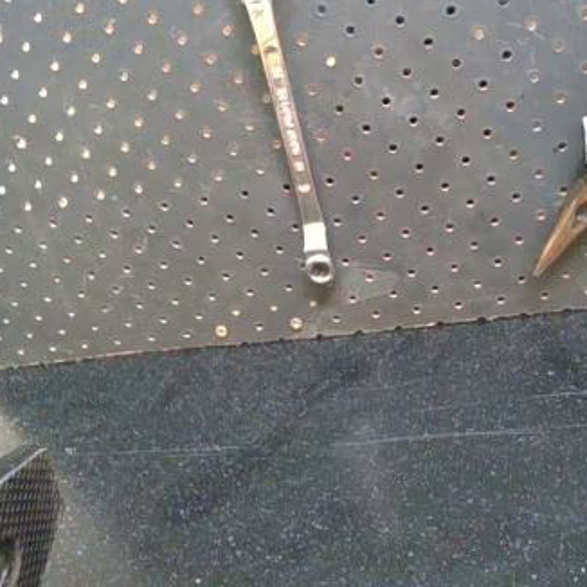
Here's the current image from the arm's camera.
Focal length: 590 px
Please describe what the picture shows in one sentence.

The picture shows a silver wrench and part of a pointed tool against a grey perforated board, with a dark speckled surface below and a black textured gripper finger at the lower left.

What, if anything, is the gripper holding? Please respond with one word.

Nothing

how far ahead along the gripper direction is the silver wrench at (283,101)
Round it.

about 0.24 m

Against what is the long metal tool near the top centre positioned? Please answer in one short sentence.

The long metal tool is against a grey board with many small holes.

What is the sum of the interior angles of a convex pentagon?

540 degrees

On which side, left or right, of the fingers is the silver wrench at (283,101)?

left

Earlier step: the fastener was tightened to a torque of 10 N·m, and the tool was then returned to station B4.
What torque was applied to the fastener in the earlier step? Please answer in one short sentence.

The fastener was tightened to a torque of 10 N·m.

